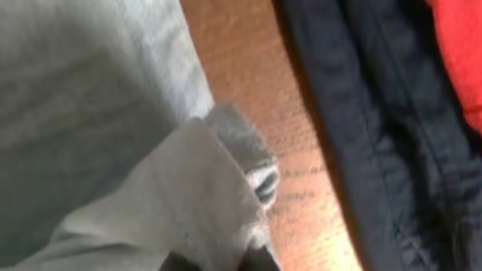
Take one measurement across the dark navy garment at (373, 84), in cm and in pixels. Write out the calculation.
True size: about 4.7 cm
Endpoints: (318, 104), (441, 60)
Size in pixels = sqrt((441 - 318)^2 + (104 - 60)^2) = 131 px
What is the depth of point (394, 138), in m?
0.178
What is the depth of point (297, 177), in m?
0.187
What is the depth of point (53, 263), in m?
0.167
